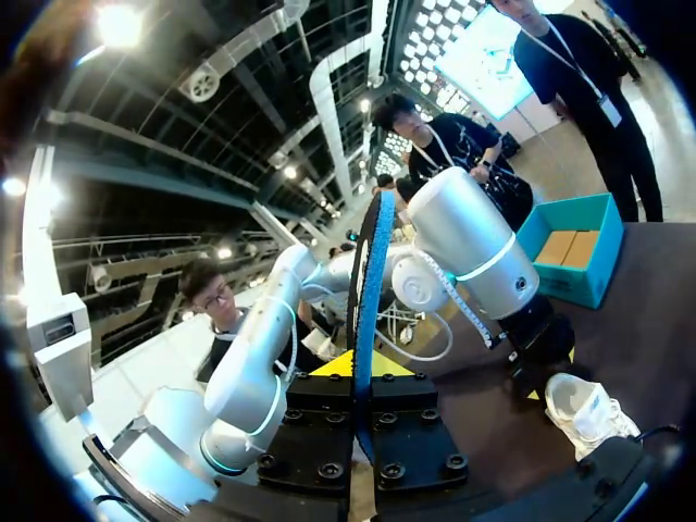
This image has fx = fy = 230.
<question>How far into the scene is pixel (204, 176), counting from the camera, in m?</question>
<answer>4.079 metres</answer>
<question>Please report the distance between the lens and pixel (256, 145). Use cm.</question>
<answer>464.9 centimetres</answer>
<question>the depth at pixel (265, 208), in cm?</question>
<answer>612.9 centimetres</answer>
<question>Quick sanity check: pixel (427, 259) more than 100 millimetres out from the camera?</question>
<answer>yes</answer>
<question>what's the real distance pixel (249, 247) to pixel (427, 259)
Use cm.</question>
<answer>737.8 centimetres</answer>
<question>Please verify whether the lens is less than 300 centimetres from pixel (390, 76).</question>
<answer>no</answer>
